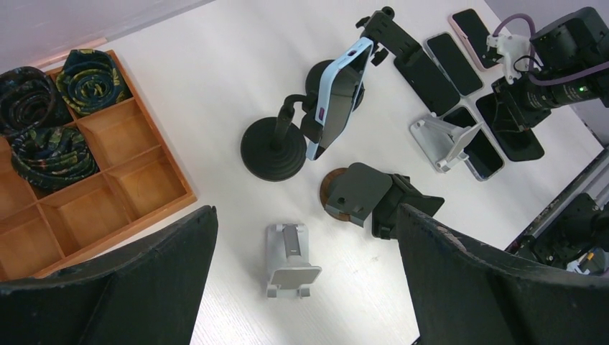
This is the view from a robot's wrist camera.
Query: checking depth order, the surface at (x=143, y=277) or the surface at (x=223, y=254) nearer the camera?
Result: the surface at (x=143, y=277)
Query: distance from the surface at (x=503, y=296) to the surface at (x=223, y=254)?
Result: 453 millimetres
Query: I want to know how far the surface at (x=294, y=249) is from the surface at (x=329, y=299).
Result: 117 millimetres
